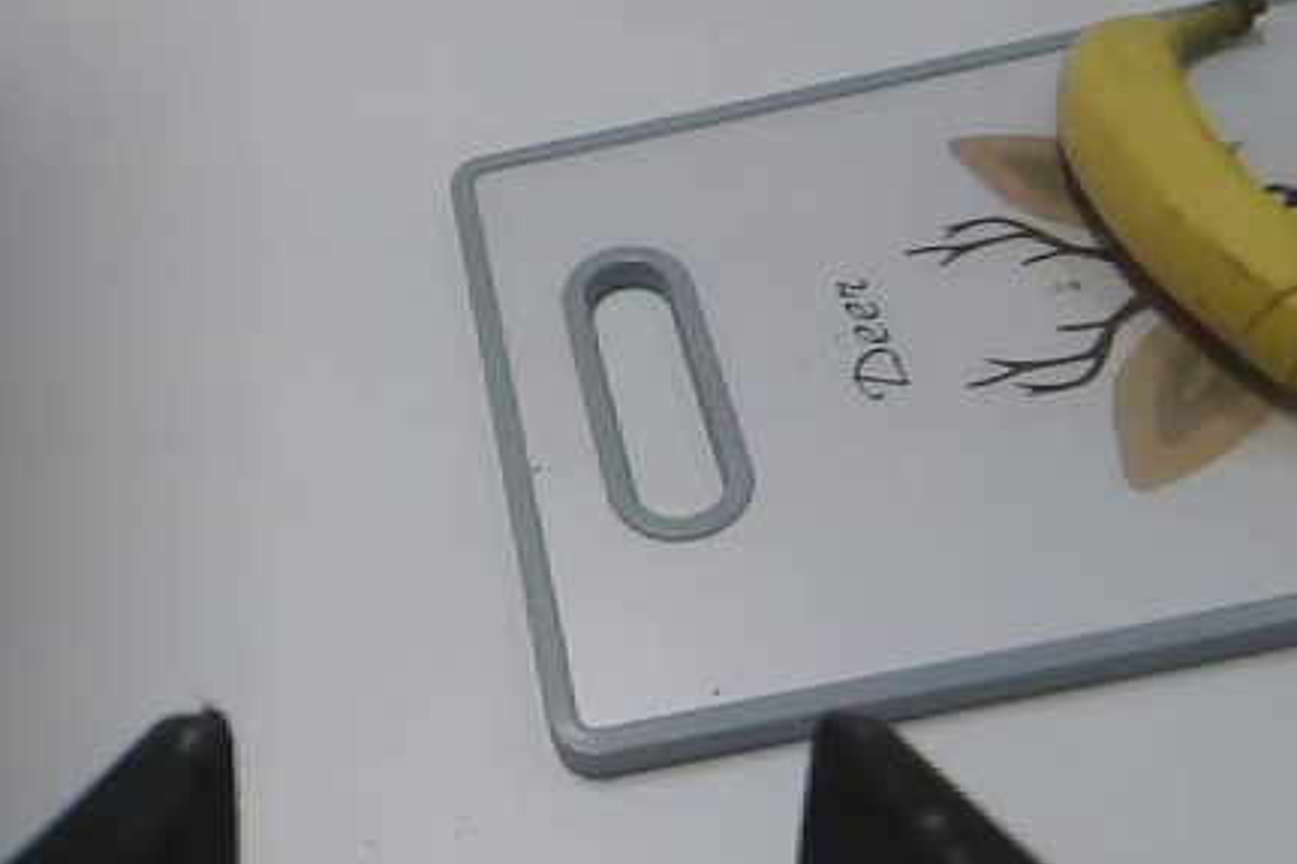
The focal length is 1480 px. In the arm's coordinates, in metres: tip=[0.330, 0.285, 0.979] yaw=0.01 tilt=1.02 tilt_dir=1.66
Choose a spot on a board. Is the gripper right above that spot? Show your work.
Board: at (871, 600)
Where the gripper would land: below the picture
Offset right in the picture ≈ 0.068 m
Offset up in the picture ≈ 0.137 m
Picture right, in the arm's axes = (cos(yaw), sin(yaw)) = (cos(0.01), sin(0.01)) = (1.000, 0.010)
Picture up, in the arm's axes = (-sin(yaw), cos(yaw)) = (-0.010, 1.000)
Move = offset right × picture right + offset up × picture up = 0.068 × (1.000, 0.010) + 0.137 × (-0.010, 1.000) = (0.067, 0.138) m
New position = tip + move = (0.330, 0.285) + (0.067, 0.138) = (0.397, 0.423) m
Length of the move = √(0.067² + 0.138²) = 0.153 m
Lined up (within 0.02 m)? 0.153 ≥ 0.02, so no
